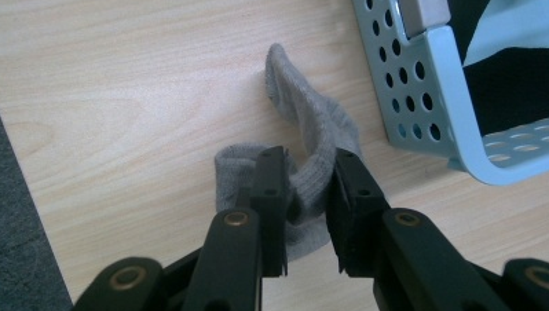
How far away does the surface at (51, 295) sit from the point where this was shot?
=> roughly 79.6 cm
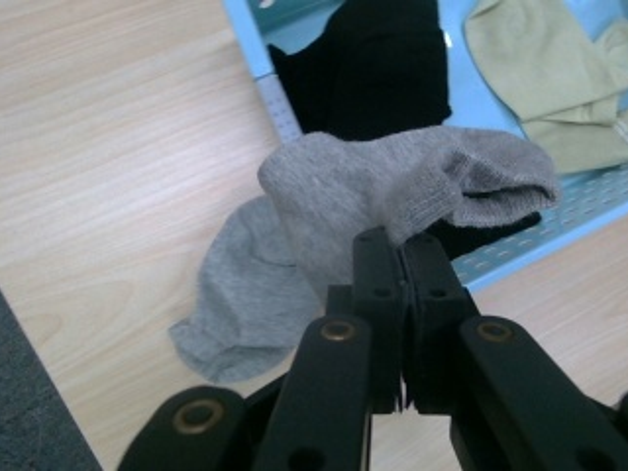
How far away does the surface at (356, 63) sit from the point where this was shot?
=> roughly 27.2 cm
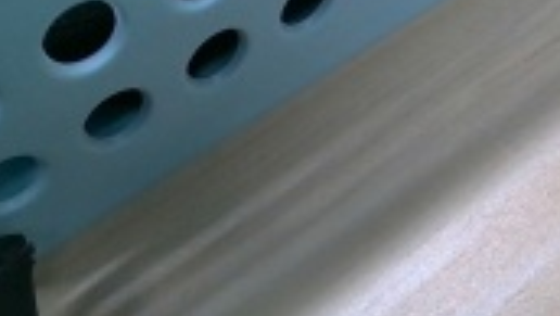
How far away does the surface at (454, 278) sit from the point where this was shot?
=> roughly 10.1 cm
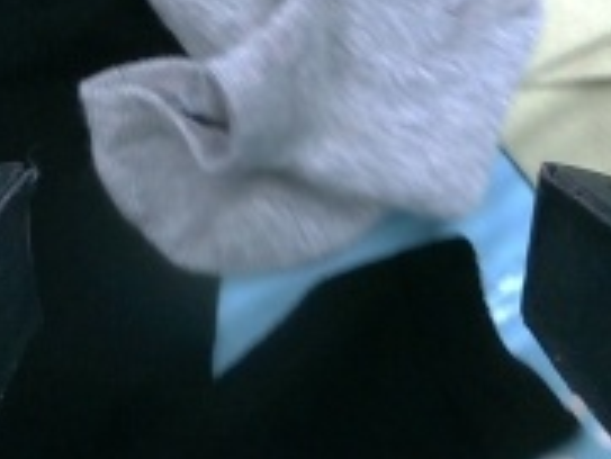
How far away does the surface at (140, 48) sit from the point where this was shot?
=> roughly 16.5 cm
